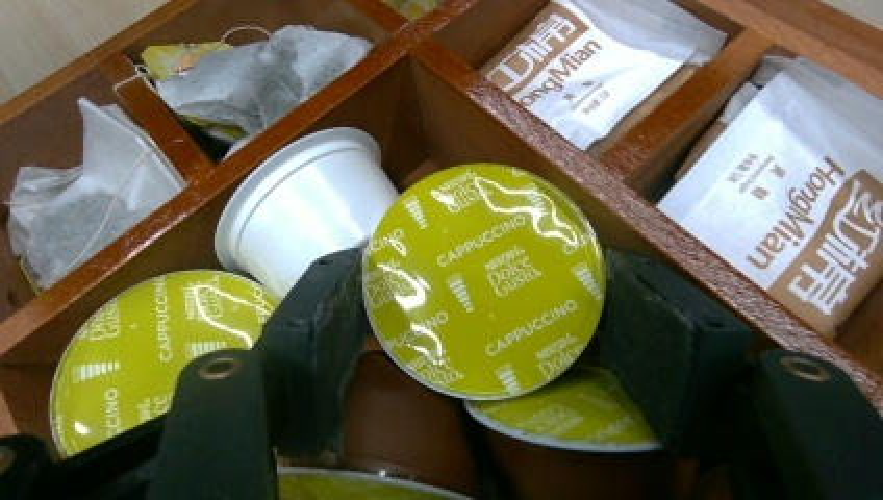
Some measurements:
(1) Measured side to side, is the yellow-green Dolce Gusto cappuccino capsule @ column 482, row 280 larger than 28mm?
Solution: Yes.
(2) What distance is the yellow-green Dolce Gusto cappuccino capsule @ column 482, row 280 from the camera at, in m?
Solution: 0.084
